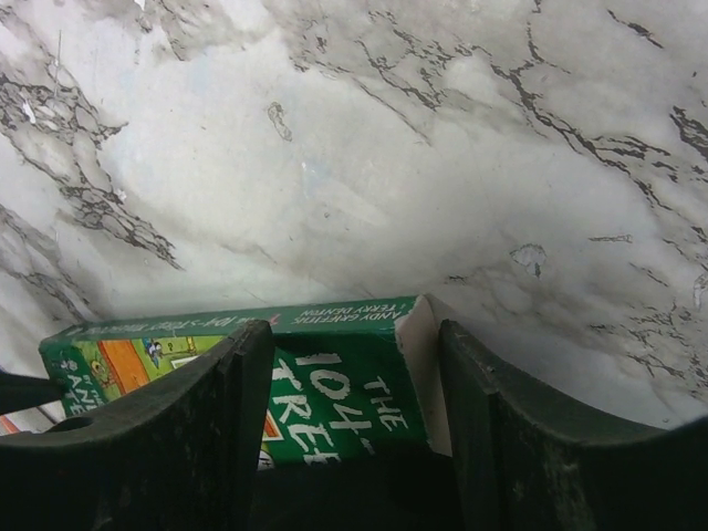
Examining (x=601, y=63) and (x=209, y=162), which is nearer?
(x=601, y=63)

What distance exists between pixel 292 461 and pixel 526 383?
0.359 feet

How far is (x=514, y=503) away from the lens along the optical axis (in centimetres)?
6.7

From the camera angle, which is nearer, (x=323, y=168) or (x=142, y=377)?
(x=323, y=168)

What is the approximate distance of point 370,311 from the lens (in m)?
0.148

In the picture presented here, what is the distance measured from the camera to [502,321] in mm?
141

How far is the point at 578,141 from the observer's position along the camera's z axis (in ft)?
0.371

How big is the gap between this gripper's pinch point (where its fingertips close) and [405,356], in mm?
21

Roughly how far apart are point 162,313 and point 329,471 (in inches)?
4.20

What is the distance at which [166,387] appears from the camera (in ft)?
0.299

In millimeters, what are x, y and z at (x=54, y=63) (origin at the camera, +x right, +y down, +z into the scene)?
(-114, -77, 186)

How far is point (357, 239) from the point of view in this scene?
0.153 meters

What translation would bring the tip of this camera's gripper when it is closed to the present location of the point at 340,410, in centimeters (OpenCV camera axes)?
(-0.5, 2.6, 0.3)

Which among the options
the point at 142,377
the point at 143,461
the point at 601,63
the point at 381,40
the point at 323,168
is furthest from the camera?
the point at 142,377

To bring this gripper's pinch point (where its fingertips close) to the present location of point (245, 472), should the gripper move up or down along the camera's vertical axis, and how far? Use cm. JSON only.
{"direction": "down", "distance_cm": 2.9}

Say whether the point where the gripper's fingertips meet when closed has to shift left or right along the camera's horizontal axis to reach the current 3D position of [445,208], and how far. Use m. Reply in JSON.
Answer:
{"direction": "right", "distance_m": 0.026}

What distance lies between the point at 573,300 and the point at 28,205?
0.797ft

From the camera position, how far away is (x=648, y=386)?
12.8 centimetres

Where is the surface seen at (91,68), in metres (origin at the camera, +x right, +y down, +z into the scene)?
(-0.096, -0.072, 0.178)

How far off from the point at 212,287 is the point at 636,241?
0.149 m

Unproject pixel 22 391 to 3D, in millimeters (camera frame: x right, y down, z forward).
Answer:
(-149, 57, 220)

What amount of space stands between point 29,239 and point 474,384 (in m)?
0.243

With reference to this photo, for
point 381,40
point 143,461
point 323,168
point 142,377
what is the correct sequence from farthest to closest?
point 142,377, point 323,168, point 381,40, point 143,461

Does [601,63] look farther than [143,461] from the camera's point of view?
Yes

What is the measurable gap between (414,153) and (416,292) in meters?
0.044

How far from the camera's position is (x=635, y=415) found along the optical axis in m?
0.133

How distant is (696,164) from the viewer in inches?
4.08
